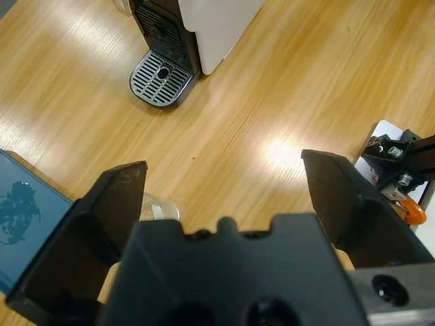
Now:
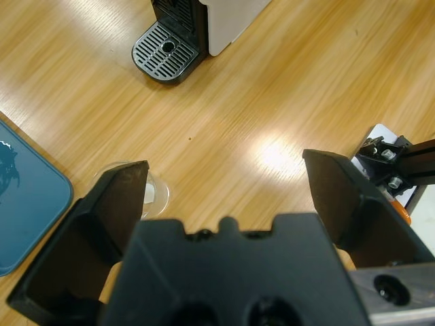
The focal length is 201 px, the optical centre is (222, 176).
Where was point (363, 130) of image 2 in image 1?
[367, 128]
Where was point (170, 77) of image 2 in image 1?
[169, 102]
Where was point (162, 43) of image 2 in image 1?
[157, 70]
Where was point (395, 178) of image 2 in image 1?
[405, 176]
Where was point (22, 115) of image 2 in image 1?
[36, 154]
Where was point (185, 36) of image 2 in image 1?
[178, 61]
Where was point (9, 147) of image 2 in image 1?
[27, 185]
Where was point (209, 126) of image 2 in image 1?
[210, 143]
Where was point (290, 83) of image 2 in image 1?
[286, 91]
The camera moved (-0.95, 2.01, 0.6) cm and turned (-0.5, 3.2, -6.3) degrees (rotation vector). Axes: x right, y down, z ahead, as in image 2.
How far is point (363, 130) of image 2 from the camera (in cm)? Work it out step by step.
Match in image 1: (367, 128)
Lens distortion: small
Without the rotation = (367, 128) rotated by (0.5, -3.2, 6.3) degrees = (355, 143)
Shift in y = 143 - 130 = 13 px
Pixels from centre = 143 - 176 = -33 px
Depth = (focal length * move down - pixels from centre * move ahead) / shift = (201 * 2.01 - (-33) * 0.6) / 13 = (404.01 - (-19.8)) / 13 = 423.81 / 13 = 32.6 cm
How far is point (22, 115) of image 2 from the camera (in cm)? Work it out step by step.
Match in image 1: (36, 154)
Lens distortion: too large to triangulate
Depth by eye ~ 30.0 cm
